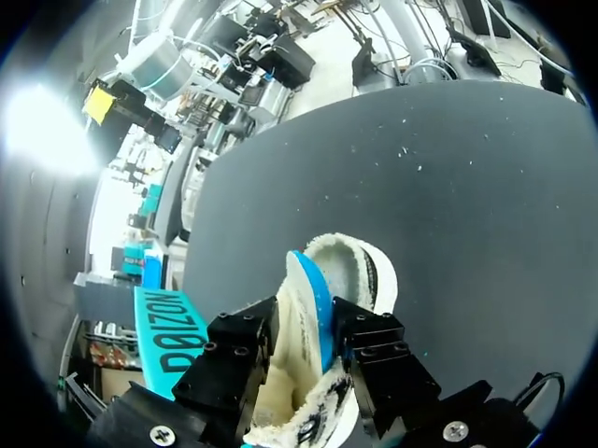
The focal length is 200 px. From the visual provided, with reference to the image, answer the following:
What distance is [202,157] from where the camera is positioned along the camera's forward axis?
1055mm

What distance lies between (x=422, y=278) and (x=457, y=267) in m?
0.03

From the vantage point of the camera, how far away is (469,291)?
0.334 feet

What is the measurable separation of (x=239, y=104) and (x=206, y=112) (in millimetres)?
2232

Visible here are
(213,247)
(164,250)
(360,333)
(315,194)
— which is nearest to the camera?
(360,333)

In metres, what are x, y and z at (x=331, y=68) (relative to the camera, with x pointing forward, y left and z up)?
(1.445, -0.254, 1.581)

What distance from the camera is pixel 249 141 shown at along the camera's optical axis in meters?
0.38

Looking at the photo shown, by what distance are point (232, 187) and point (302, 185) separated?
20.1 centimetres

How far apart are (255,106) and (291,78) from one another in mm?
551

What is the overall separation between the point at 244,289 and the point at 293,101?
6.470ft

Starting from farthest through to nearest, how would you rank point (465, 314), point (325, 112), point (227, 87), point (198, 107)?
point (198, 107), point (227, 87), point (325, 112), point (465, 314)

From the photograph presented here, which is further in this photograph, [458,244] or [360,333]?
[458,244]

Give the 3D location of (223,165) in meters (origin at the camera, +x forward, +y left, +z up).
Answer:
(0.446, 0.204, 0.161)

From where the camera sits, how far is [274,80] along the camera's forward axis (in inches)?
60.80

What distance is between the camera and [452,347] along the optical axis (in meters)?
0.10

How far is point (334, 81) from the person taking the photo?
1362 millimetres

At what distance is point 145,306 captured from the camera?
0.30 m

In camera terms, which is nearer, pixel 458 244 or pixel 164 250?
pixel 458 244

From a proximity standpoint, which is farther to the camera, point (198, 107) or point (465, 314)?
point (198, 107)

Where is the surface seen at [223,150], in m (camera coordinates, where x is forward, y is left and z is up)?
(2.604, 1.216, 1.182)

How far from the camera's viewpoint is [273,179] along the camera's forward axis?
0.927 feet

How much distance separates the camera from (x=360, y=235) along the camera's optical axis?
6.87 inches

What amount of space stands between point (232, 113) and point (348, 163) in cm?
228.1
